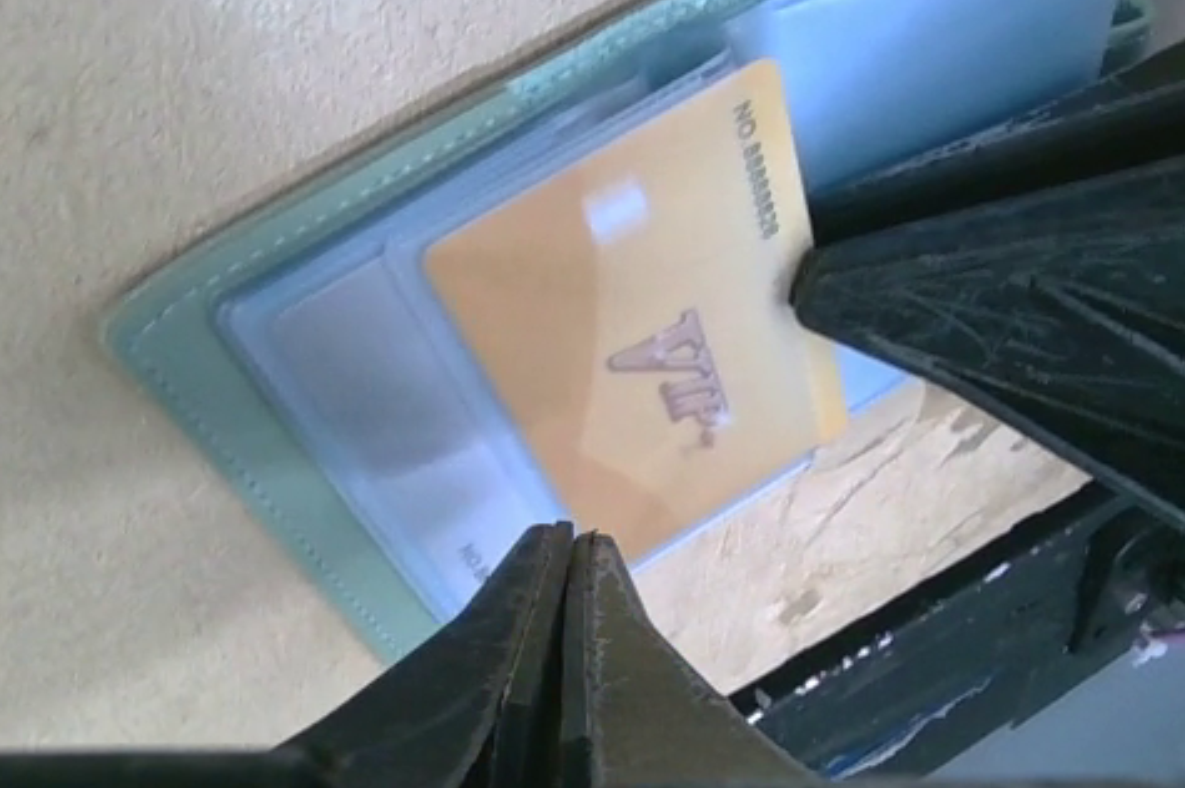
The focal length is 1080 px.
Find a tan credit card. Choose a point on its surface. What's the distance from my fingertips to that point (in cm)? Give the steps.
Where the fingertips would meet: at (570, 550), depth ≈ 14.8 cm
Tan credit card: at (607, 283), depth ≈ 15.3 cm
Ahead = object depth - fingertip depth = 15.3 - 14.8 = 0.5 cm
Right of the fingertips ≈ 0.5 cm
Down from the fingertips ≈ -3.7 cm
Distance = sqrt(ahead^2 + right^2 + down^2) = sqrt(0.5^2 + 0.5^2 + (-3.7)^2) = 3.8 cm
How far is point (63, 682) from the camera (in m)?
0.160
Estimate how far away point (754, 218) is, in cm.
15.8
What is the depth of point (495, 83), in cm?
13.7
